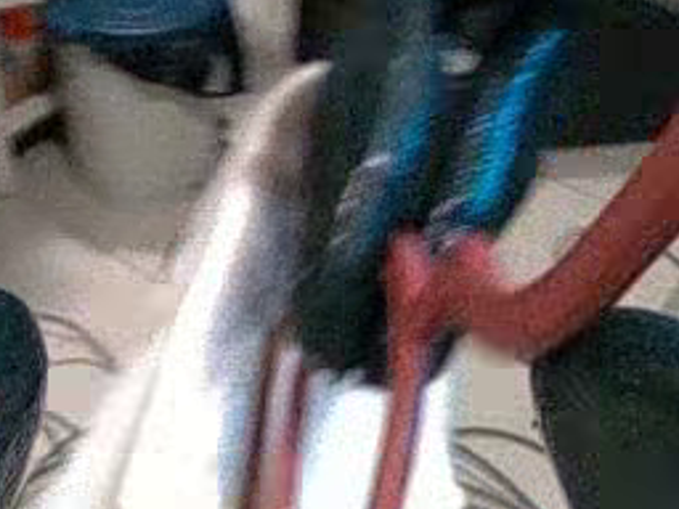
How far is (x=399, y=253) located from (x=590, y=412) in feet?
0.140

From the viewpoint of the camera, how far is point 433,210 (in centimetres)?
14.1

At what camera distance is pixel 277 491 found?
0.450 ft

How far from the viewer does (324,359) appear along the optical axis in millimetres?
136

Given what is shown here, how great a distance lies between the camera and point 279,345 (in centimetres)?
14.8

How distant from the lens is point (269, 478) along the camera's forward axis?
0.138m

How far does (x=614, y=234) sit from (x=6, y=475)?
0.056 meters

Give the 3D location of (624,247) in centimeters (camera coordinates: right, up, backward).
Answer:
(2.3, 0.1, -9.3)

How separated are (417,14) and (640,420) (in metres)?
0.091

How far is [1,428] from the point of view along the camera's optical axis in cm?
8.6

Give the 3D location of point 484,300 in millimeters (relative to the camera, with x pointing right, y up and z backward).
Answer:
(14, -5, -114)

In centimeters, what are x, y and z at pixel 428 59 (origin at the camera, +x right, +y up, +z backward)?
(1.2, 2.8, -15.5)

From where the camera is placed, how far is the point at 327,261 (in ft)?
0.442

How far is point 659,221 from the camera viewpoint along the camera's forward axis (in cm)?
9.0

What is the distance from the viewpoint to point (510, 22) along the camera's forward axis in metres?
0.172
